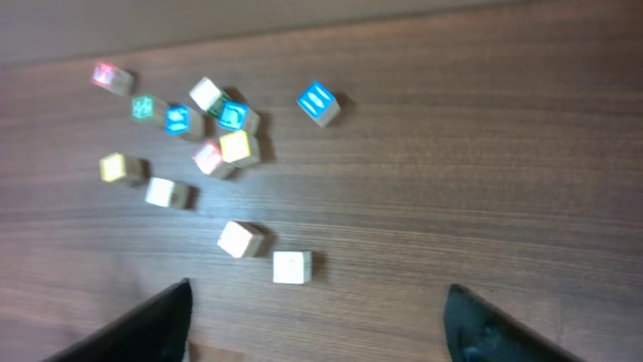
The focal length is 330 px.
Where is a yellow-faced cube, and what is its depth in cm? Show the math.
Pixel: (239, 144)
Opposite edges: (222, 152), (257, 146)
Size in pixels = sqrt((257 - 222)^2 + (152 - 146)^2) = 36 px
Actual size ≈ 3.8 cm
Distance from the camera = focal length * actual size / size in pixels = 330 * 3.8 / 36 = 34.8 cm
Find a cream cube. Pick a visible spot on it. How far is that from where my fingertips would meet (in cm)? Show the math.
Where the fingertips would meet: pixel (317, 299), depth ≈ 9.5 cm
Cream cube: pixel (291, 261), depth ≈ 31.8 cm
Forward = object depth - fingertip depth = 31.8 - 9.5 = 22.3 cm
Right of the fingertips ≈ -2.6 cm
Down from the fingertips ≈ 4.5 cm
Straight-line distance = sqrt(forward^2 + right^2 + down^2) = sqrt(22.3^2 + (-2.6)^2 + 4.5^2) = 22.9 cm
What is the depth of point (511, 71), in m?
0.321
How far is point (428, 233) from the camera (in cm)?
31.6
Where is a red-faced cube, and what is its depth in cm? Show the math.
Pixel: (215, 167)
Opposite edges: (200, 149), (226, 175)
Size in pixels = sqrt((226 - 200)^2 + (175 - 149)^2) = 37 px
Actual size ≈ 4.1 cm
Distance from the camera = focal length * actual size / size in pixels = 330 * 4.1 / 37 = 36.6 cm
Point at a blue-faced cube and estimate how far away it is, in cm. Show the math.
Pixel: (315, 101)
Opposite edges: (306, 90), (332, 117)
Size in pixels = sqrt((332 - 306)^2 + (117 - 90)^2) = 37 px
Actual size ≈ 3.9 cm
Distance from the camera = focal length * actual size / size in pixels = 330 * 3.9 / 37 = 34.8 cm
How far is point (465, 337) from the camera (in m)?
0.079
